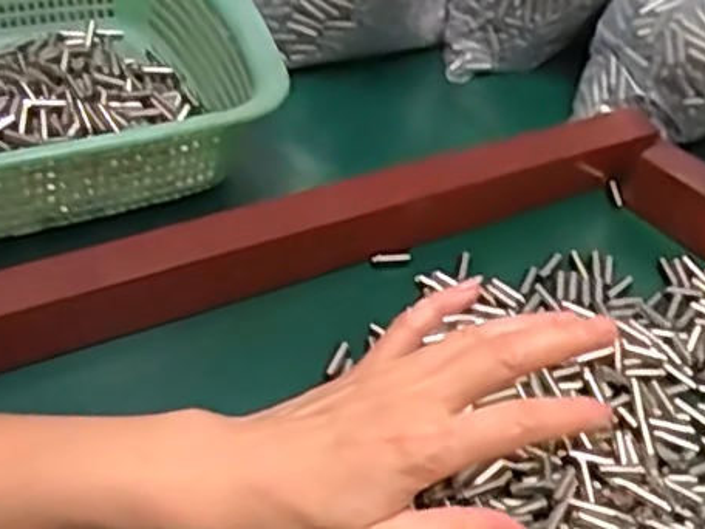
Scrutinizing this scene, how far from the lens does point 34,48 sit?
21.85 inches

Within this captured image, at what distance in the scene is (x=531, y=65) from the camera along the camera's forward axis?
649mm

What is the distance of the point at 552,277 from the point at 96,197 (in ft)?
0.802

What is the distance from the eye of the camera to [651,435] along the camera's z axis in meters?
0.422

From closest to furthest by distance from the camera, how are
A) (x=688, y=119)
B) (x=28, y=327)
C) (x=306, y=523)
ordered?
(x=306, y=523) < (x=28, y=327) < (x=688, y=119)

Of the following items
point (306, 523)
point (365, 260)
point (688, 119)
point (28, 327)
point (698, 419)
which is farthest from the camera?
point (688, 119)

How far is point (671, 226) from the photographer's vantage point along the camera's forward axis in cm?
53.2

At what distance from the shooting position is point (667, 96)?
1.848ft

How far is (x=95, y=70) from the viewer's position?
20.68 inches

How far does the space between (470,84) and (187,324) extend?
0.295 metres

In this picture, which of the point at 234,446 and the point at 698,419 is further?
the point at 698,419

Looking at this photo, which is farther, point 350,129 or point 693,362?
point 350,129

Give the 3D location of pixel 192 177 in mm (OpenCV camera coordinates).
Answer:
(-85, -47, 482)

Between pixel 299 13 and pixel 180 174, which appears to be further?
pixel 299 13

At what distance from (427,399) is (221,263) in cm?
14.4

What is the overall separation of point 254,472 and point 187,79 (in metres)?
0.309

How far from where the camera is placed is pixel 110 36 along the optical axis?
1.909 feet

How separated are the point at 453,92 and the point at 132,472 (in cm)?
40.4

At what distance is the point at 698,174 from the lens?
20.52 inches

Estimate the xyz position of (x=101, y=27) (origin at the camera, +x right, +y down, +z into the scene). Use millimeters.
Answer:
(-164, -155, 589)

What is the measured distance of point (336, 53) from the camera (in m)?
0.602

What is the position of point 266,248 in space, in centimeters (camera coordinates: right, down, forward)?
(-4.2, -0.8, 43.8)

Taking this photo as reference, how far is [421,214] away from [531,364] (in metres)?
0.164
